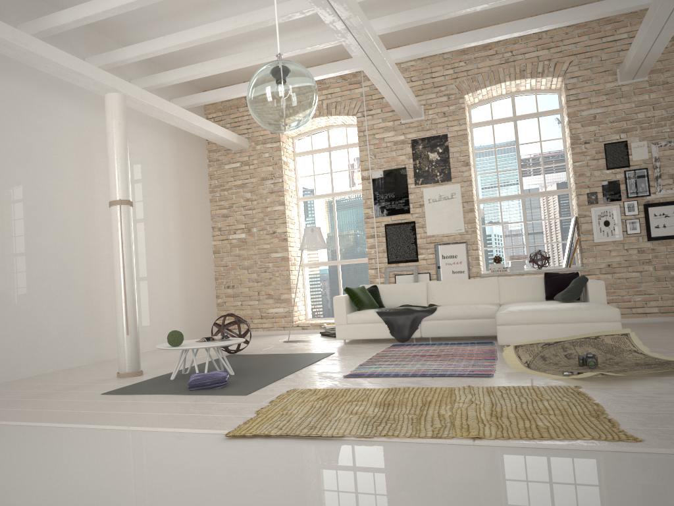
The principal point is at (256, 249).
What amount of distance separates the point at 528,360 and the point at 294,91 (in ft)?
10.4

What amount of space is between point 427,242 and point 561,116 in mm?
2948

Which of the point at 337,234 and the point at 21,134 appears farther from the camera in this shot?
the point at 337,234

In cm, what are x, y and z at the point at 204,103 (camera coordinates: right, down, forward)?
(-90, -253, 1016)

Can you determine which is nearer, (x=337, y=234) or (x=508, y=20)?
(x=508, y=20)

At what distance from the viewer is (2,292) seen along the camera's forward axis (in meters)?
6.66

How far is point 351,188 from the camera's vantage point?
1092 centimetres

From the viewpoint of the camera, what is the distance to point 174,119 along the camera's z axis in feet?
29.3

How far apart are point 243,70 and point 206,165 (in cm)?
194

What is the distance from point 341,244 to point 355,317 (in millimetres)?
3190

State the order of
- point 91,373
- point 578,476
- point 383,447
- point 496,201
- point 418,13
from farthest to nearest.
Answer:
point 496,201
point 418,13
point 91,373
point 383,447
point 578,476

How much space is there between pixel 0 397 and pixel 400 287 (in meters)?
5.49

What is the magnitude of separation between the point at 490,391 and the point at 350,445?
159cm

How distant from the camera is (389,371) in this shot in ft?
17.7

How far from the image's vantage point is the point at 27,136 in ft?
23.7

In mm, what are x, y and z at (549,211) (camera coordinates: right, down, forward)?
(4777, -620, 9541)

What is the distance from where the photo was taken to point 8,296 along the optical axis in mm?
6725

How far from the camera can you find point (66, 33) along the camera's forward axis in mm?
8035

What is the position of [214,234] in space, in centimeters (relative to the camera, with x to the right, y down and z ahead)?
(-81, -29, 1130)

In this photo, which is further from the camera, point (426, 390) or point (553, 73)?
point (553, 73)

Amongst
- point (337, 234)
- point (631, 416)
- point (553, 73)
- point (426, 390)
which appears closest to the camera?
point (631, 416)

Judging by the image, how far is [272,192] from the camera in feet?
35.5

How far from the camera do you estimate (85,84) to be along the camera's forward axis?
7.20 m
